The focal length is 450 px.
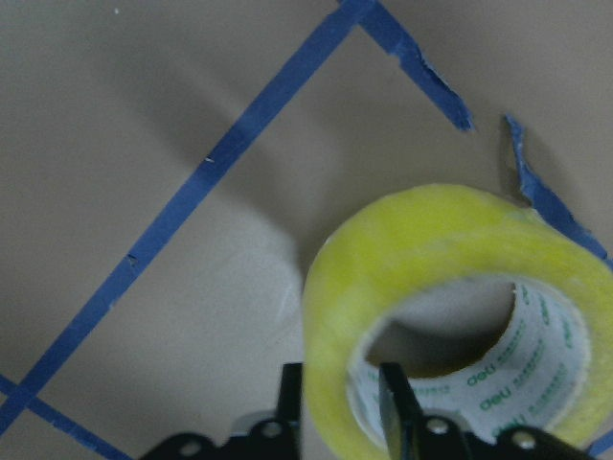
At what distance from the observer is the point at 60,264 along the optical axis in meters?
0.19

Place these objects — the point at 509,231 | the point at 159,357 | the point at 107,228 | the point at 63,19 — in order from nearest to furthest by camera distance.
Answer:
the point at 509,231
the point at 63,19
the point at 107,228
the point at 159,357

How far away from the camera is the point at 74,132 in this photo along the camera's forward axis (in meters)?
0.17

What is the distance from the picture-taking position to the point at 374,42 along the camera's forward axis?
0.517ft

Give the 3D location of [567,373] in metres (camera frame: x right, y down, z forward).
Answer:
(0.088, 0.048, 0.150)

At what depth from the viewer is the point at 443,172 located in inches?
6.87

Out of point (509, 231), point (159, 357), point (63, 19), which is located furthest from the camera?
point (159, 357)

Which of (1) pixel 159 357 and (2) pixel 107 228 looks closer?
(2) pixel 107 228

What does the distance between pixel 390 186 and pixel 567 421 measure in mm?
103

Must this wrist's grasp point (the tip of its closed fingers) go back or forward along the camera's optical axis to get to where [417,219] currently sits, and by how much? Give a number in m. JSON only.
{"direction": "back", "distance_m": 0.021}

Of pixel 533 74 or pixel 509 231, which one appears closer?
pixel 509 231

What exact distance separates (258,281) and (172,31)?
102 millimetres

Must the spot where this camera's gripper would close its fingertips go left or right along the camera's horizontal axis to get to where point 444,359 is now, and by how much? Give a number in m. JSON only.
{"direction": "right", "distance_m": 0.051}

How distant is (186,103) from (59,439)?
0.612ft

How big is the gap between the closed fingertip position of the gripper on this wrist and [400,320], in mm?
51

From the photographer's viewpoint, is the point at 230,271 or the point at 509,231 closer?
the point at 509,231

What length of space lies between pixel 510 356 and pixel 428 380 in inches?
1.56

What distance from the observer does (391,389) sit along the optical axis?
0.13 meters

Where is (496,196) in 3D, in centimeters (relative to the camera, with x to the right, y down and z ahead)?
(7.4, -1.4, 17.3)

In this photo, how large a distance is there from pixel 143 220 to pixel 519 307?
162 mm

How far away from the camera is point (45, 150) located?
17.3 cm

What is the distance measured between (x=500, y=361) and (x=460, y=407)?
7.5 cm

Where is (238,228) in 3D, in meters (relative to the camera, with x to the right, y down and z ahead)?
(-0.029, -0.001, 0.184)

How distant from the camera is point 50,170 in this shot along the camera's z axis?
17.6 cm

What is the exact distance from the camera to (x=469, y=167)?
0.17 m

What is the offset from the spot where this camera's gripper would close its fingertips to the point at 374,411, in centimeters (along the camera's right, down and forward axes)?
(1.2, 0.7, 0.0)

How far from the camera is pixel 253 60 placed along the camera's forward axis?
0.526 feet
